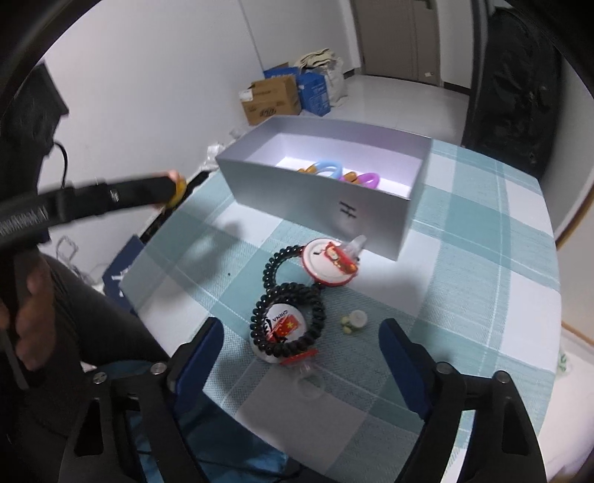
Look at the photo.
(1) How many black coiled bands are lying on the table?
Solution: Two
(2) Is it the spot at x=400, y=373 or the spot at x=434, y=115 that's farther from the camera? Answer in a sentence.
Solution: My answer is the spot at x=434, y=115.
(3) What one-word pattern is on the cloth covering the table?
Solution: Checked
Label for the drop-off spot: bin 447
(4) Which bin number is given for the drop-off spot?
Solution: Bin 447
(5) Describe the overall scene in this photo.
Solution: A table with a teal and white cloth holds an open grey box with colourful rings inside, and black coiled bands and small round red and white items lie in front of it. Two dark gripper jaws reach in from the bottom, and a person's hand is visible at the left. Behind the table are a cardboard box, a blue bag and a door.
(6) Along the camera's viewing axis, how much farther is the spot at x=295, y=207 than the checked table @ x=483, y=297? Report lengths in cm. Answer in a sentence.
Solution: My estimate is 6 cm.
